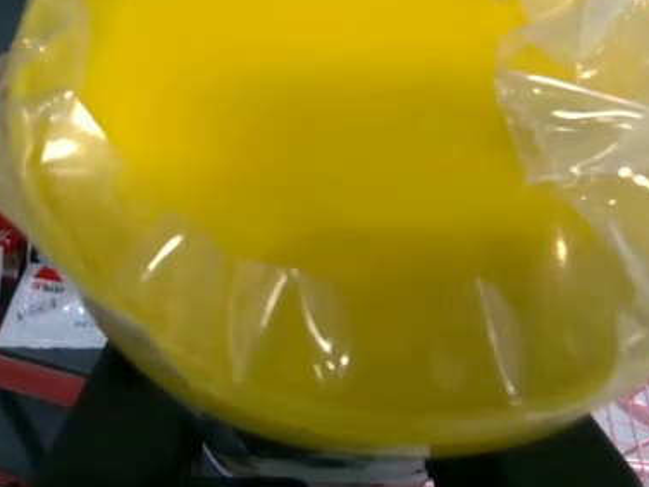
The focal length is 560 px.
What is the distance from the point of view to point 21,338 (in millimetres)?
609

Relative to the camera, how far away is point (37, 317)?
615 mm

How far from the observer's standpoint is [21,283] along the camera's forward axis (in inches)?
24.62

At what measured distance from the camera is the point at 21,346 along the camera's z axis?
1.995 ft

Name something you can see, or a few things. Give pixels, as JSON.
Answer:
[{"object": "chip can", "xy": [346, 166]}]

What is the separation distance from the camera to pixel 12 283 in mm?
633
